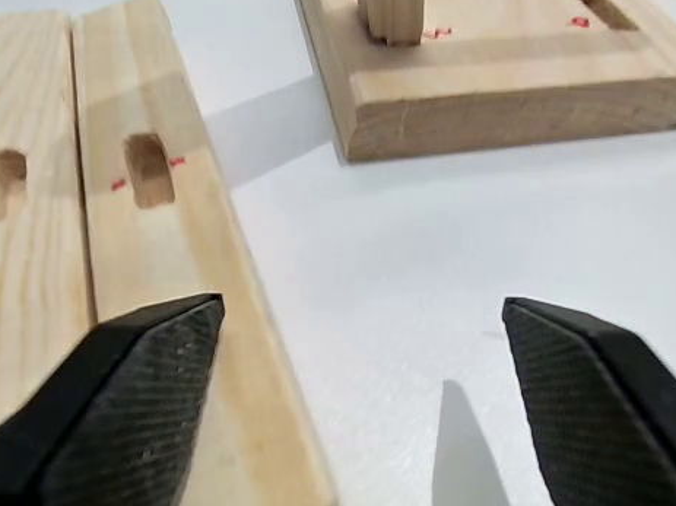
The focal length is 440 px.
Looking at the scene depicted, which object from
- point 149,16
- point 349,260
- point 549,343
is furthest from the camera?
point 149,16

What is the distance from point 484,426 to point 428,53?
13.6 cm

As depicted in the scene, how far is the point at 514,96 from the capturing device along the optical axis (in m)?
0.161

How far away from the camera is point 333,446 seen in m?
0.106

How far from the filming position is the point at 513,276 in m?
0.135

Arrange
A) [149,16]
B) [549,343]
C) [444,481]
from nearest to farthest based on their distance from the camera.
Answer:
[549,343], [444,481], [149,16]

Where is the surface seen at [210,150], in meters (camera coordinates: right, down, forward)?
(-0.038, -0.030, 0.140)

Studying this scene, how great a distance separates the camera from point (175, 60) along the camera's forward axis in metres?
0.173

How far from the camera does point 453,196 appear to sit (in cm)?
15.7

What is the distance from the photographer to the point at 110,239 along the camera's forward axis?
12.0 centimetres

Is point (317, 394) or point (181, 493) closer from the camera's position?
point (181, 493)

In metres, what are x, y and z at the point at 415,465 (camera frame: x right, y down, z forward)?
(0.019, 0.052, 0.102)

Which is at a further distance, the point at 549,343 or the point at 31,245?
the point at 31,245

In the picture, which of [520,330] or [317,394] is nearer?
[520,330]

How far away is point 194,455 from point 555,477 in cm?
6.8

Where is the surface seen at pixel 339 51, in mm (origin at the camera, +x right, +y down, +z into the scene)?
(1, -75, 176)

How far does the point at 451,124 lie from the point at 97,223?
4.74 inches

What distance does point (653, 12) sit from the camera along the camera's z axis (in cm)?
19.5

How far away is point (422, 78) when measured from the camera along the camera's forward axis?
0.162 meters

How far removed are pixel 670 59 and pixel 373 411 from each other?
0.585 feet

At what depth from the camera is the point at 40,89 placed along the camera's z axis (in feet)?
0.548

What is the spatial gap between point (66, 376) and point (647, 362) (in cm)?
8.3

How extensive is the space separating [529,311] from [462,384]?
3.8cm
